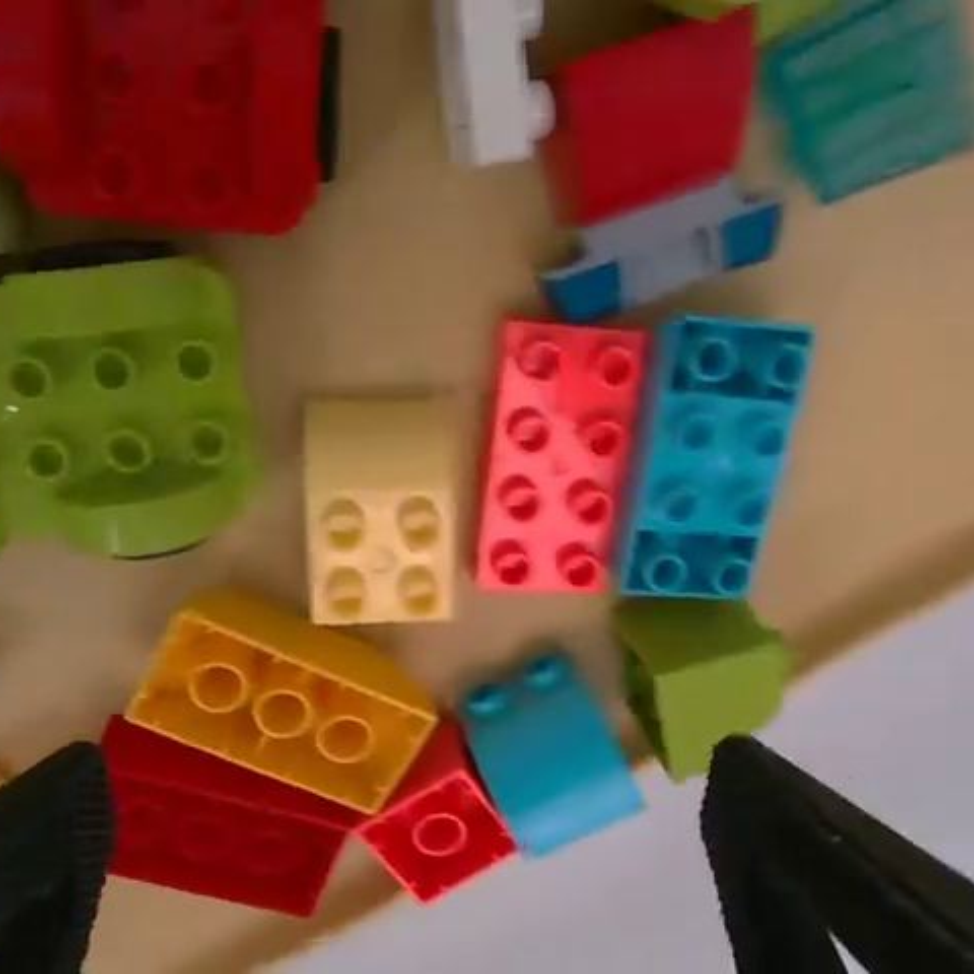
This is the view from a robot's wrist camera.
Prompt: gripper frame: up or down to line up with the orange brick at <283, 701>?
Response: down

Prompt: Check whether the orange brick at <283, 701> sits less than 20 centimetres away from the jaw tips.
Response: yep

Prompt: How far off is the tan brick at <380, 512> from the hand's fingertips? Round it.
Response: 8 centimetres

